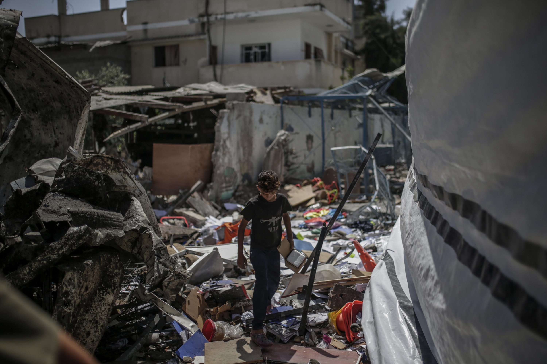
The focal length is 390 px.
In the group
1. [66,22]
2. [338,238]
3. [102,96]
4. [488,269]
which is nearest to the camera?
[488,269]

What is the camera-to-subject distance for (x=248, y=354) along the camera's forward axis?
3107mm

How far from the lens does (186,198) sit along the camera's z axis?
8.45m

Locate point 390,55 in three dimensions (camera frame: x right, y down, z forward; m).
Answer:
(7.61, -8.25, 25.25)

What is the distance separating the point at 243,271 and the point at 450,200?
148 inches

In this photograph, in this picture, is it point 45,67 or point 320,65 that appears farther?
point 320,65

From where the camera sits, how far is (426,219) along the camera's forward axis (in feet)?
6.79

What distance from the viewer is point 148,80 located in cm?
1984

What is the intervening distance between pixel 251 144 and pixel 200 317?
280 inches

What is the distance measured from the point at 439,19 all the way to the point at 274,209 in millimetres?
2396

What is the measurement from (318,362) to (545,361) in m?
2.25

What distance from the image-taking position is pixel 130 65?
20266 millimetres

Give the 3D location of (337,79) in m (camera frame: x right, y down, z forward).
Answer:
(3.18, -5.13, 19.39)

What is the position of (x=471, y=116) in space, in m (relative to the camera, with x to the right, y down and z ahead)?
(0.63, -0.21, 1.23)

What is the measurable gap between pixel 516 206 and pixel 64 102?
498 centimetres

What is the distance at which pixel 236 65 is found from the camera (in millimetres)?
17938

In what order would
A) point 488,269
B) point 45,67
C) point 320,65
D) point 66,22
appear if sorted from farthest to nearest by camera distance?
point 66,22, point 320,65, point 45,67, point 488,269

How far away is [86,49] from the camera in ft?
64.5

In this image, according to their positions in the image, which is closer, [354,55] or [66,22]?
[66,22]

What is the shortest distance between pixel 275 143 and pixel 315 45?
10.6 meters

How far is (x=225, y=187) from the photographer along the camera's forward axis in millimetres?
9523

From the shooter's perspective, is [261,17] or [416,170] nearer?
[416,170]

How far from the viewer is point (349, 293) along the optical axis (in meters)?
3.75
